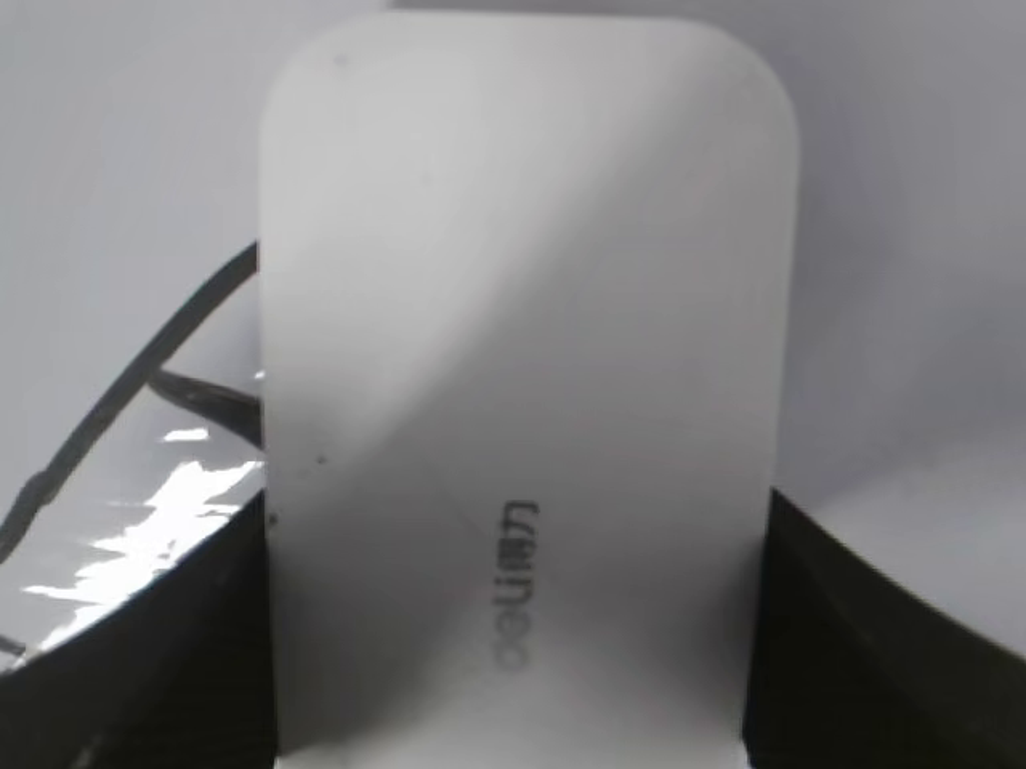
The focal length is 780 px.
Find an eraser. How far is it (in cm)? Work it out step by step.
Position in the image: (521, 369)
Edge pixels: (263, 390), (779, 390)
Size in the image = 779 - 263 = 516 px
True size ≈ 5.8 cm
Distance = focal length × true size / size in the image = 780 × 5.8 / 516 = 8.8 cm
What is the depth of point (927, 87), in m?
0.13
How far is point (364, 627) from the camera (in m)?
0.09
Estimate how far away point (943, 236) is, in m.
0.13
